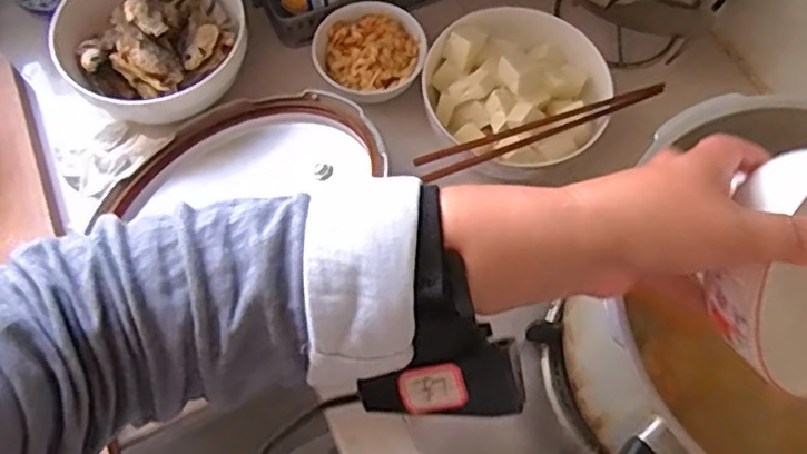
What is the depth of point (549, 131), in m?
0.598
